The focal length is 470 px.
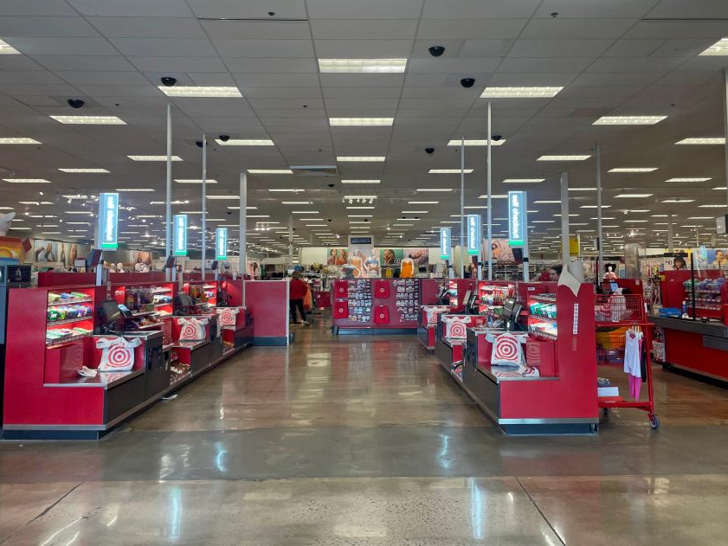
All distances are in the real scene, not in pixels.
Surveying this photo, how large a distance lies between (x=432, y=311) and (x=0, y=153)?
31.8ft

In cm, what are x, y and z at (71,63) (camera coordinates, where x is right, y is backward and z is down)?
(-367, -606, -263)

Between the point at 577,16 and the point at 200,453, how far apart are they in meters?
5.66

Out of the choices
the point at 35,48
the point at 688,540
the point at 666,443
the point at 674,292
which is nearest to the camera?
the point at 688,540

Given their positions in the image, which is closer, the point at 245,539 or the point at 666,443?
the point at 245,539

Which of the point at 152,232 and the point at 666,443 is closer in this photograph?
the point at 666,443

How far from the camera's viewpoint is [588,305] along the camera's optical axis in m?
4.53

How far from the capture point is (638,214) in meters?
18.8

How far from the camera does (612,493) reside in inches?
129

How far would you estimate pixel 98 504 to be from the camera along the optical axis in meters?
3.24

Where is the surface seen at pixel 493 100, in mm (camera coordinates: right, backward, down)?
(2000, -7227, -2650)

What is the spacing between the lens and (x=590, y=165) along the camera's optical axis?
1121 centimetres

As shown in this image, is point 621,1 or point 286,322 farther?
point 286,322

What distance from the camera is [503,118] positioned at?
8071 millimetres

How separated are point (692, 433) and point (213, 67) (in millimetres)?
6855

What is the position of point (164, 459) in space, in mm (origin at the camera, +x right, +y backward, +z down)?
(-1697, -4081, 1582)

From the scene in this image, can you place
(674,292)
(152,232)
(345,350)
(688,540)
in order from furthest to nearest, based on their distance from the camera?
(152,232) > (345,350) > (674,292) > (688,540)

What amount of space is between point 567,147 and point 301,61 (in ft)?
20.8

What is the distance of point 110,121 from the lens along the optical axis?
26.9 feet

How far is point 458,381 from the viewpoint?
657 centimetres

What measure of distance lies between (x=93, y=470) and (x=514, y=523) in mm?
3235

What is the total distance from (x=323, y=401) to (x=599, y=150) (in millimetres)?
7948

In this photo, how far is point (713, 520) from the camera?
2.88m
